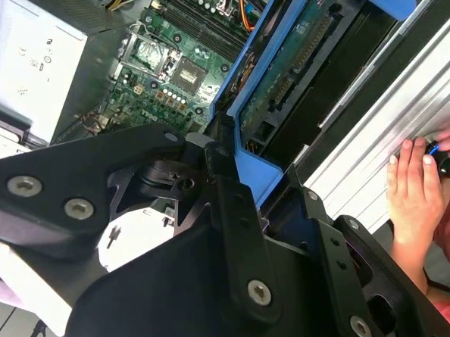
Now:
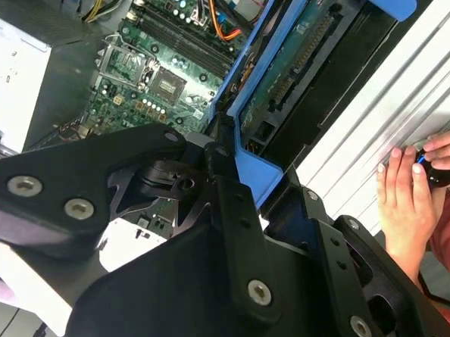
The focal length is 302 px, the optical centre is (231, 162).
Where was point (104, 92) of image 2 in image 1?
[124, 81]
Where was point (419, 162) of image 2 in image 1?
[430, 153]
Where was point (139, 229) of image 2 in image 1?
[167, 218]
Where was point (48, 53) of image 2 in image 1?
[84, 41]
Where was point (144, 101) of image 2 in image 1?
[164, 90]
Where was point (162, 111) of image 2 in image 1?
[182, 101]
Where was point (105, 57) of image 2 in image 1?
[129, 46]
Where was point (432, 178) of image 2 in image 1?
[441, 169]
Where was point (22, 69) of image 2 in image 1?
[56, 57]
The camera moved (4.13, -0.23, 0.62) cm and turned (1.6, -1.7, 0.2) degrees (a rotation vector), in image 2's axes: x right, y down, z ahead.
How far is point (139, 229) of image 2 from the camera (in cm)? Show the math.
Same point in image 1: (167, 218)
Lens distortion: small
Without the rotation = (167, 218) rotated by (-1.6, 1.7, -0.2) degrees = (176, 227)
Disparity in x = 176 − 139 = 37 px
Pixels from centre = 176 − 231 = -55 px
Depth = (focal length × move right − pixels from centre × move ahead) / disparity = (302 × 4.13 − (-55) × 0.62) / 37 = (1247.26 − (-34.1)) / 37 = 1281.36 / 37 = 34.6 cm
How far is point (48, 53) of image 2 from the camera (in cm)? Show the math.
Same point in image 1: (84, 41)
Lens distortion: small
Without the rotation = (84, 41) rotated by (-1.6, 1.7, -0.2) degrees = (96, 53)
Disparity in x = 96 − 48 = 48 px
Pixels from centre = 96 − 231 = -135 px
Depth = (focal length × move right − pixels from centre × move ahead) / disparity = (302 × 4.13 − (-135) × 0.62) / 48 = (1247.26 − (-83.7)) / 48 = 1330.96 / 48 = 27.7 cm
